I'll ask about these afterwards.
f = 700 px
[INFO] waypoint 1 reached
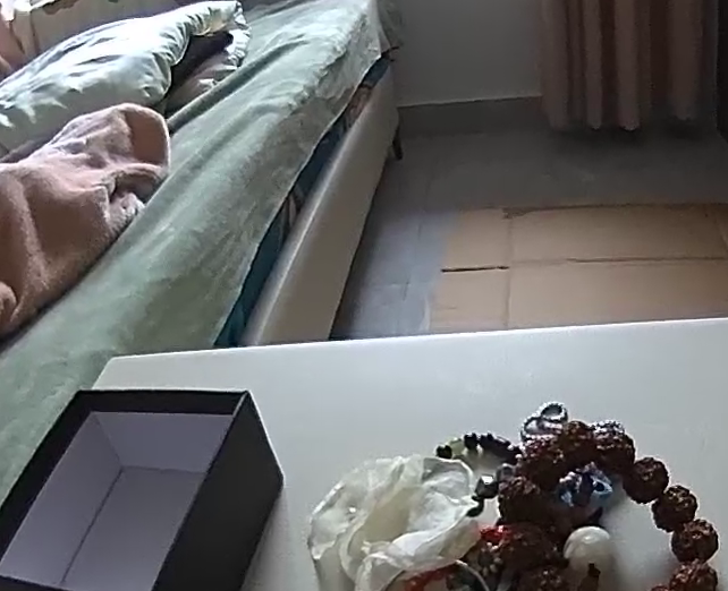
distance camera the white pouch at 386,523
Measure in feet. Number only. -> 0.9
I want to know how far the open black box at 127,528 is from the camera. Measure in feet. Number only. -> 1.1
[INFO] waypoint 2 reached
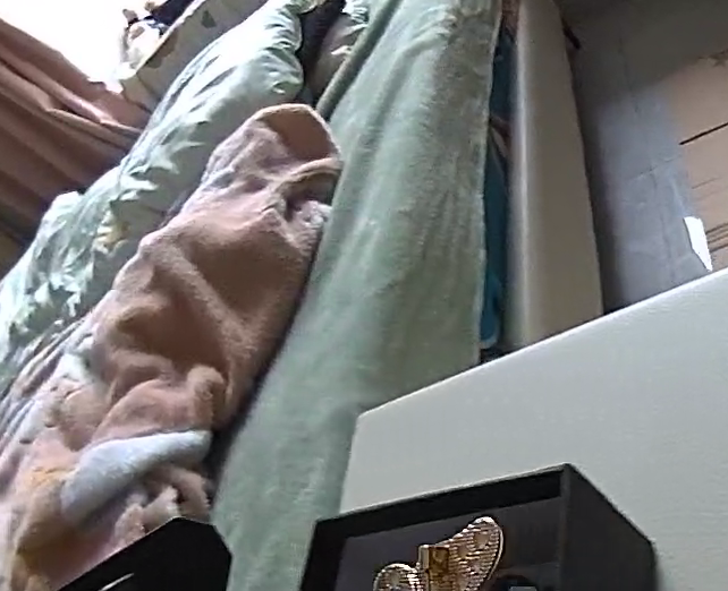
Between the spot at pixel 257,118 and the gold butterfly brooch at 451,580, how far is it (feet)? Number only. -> 2.1
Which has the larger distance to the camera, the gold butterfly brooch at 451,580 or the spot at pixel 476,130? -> spot at pixel 476,130
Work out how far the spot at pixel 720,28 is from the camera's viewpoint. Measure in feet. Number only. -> 3.8
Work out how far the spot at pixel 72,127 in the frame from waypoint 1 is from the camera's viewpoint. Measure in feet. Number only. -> 2.6
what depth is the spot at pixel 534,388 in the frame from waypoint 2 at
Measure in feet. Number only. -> 0.9
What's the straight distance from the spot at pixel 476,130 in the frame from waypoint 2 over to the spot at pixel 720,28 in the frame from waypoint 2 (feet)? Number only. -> 2.6
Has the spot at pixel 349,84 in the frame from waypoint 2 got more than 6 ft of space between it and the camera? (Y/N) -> N
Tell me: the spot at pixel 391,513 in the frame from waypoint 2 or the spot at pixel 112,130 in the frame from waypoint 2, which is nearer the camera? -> spot at pixel 391,513 in the frame from waypoint 2
